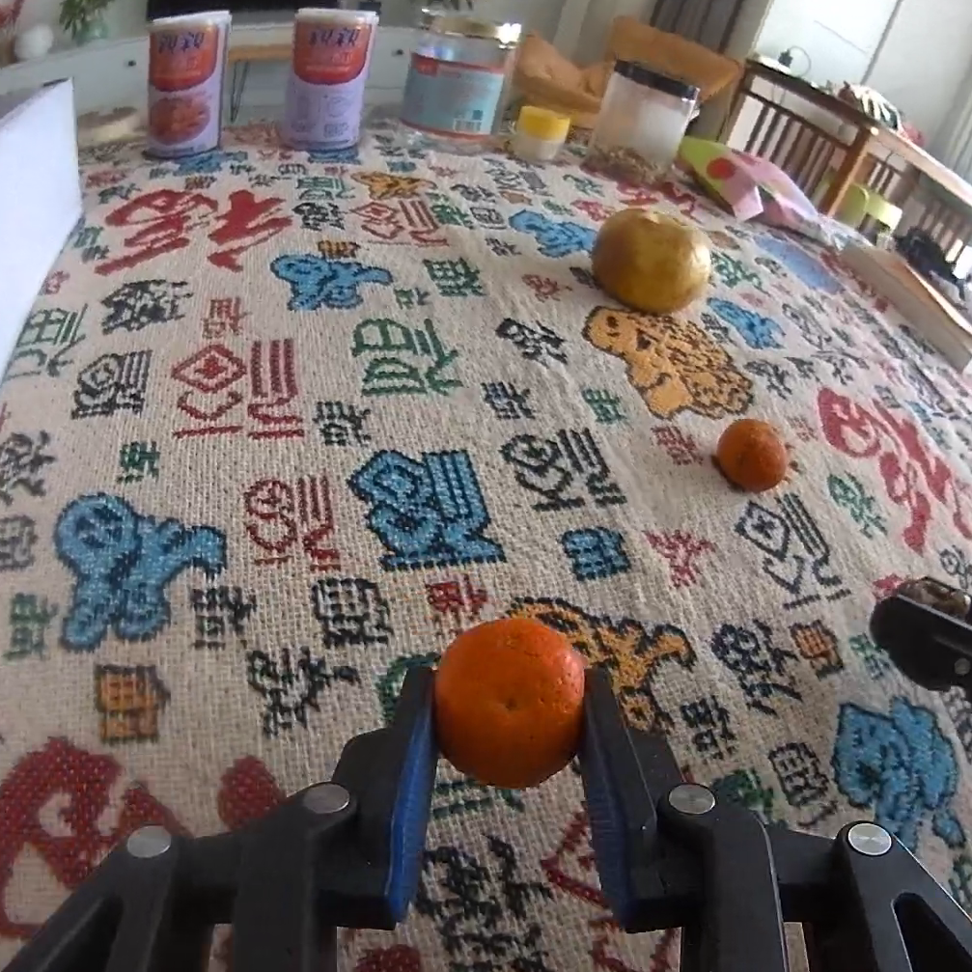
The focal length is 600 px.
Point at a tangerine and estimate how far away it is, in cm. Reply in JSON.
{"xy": [511, 700], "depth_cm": 10.3}
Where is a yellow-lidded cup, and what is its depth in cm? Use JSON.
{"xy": [539, 129], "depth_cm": 43.6}
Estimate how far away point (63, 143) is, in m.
0.21
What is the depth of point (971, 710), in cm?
19.9
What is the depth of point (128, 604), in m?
0.15
